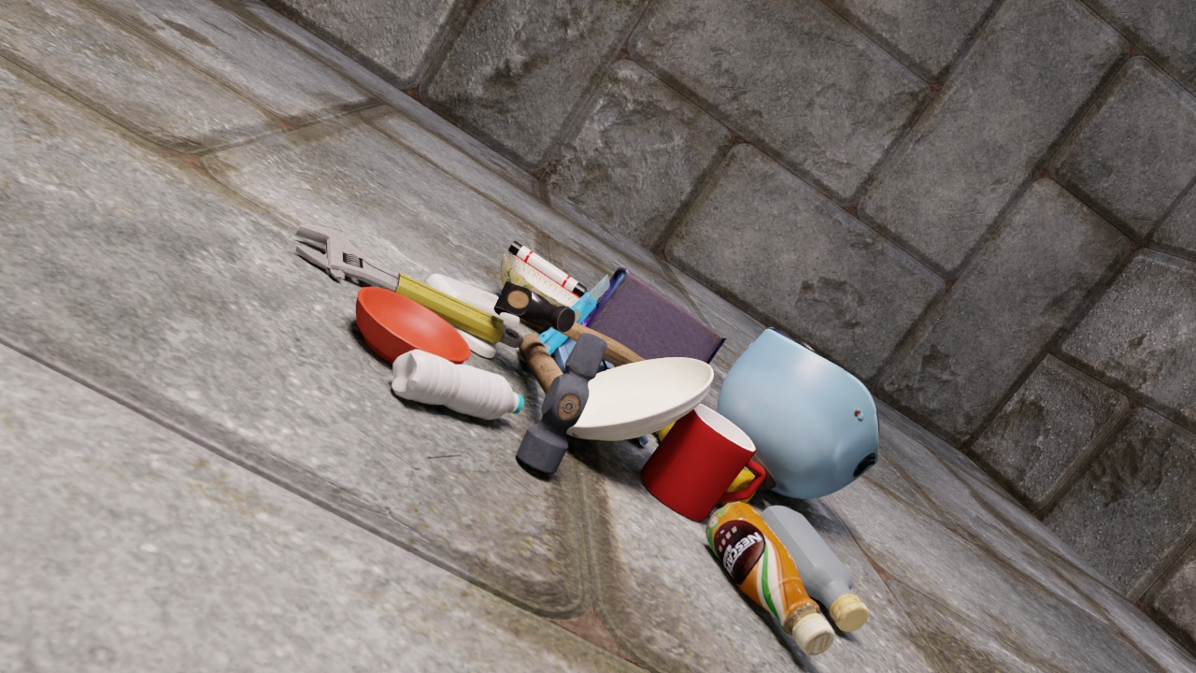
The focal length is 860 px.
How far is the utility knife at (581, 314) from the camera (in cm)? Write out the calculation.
Opposite edges: (544, 346), (609, 285)
Physical size across the view ≈ 12.0 cm
Apparent size = √((609 − 544)² + (346 − 285)²) = 89 px
Distance = focal length × physical size ÷ apparent size = 860 × 12.0 ÷ 89 = 116.0 cm
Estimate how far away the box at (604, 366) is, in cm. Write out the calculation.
Opposite edges: (562, 344), (651, 440)
Physical size across the view ≈ 16.7 cm
Apparent size = √((651 − 562)² + (440 − 344)²) = 131 px
Distance = focal length × physical size ÷ apparent size = 860 × 16.7 ÷ 131 = 109.6 cm
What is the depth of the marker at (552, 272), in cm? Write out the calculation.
Opposite edges: (511, 244), (584, 293)
Physical size across the view ≈ 12.5 cm
Apparent size = √((584 − 511)² + (293 − 244)²) = 88 px
Distance = focal length × physical size ÷ apparent size = 860 × 12.5 ÷ 88 = 122.2 cm
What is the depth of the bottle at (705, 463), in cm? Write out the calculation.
Opposite edges: (664, 436), (748, 499)
Physical size across the view ≈ 12.9 cm
Apparent size = √((748 − 664)² + (499 − 436)²) = 105 px
Distance = focal length × physical size ÷ apparent size = 860 × 12.9 ÷ 105 = 105.7 cm
